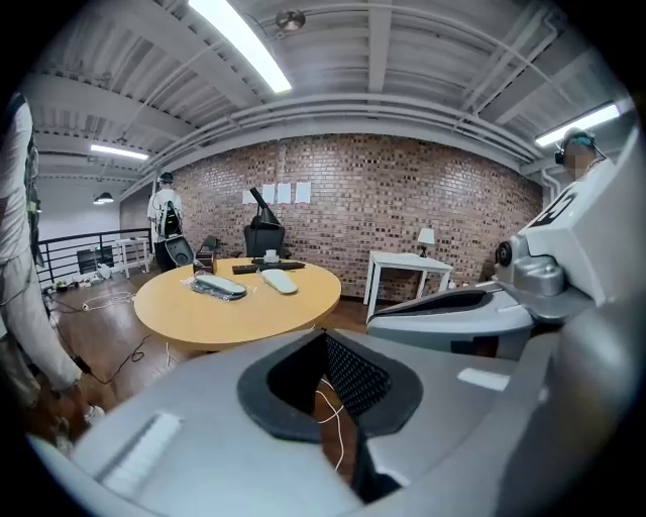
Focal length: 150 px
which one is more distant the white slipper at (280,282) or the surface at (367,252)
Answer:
It would be the surface at (367,252).
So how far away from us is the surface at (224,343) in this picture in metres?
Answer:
I'd estimate 0.29 m.
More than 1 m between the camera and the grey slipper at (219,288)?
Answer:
No
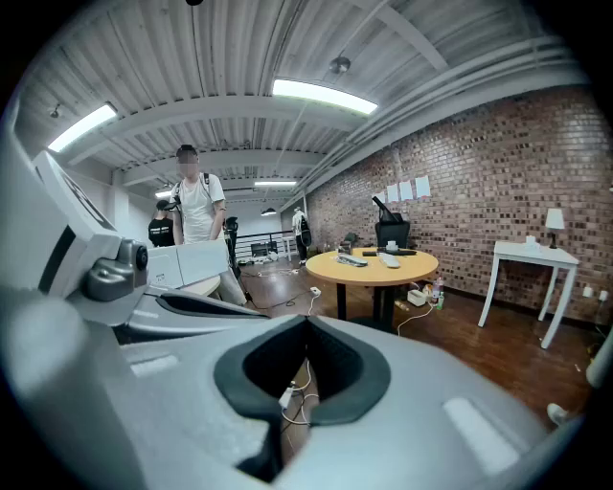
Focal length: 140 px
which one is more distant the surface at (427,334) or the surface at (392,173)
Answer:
It would be the surface at (392,173).
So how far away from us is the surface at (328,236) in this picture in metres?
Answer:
I'd estimate 4.62 m.
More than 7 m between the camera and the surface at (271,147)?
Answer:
No
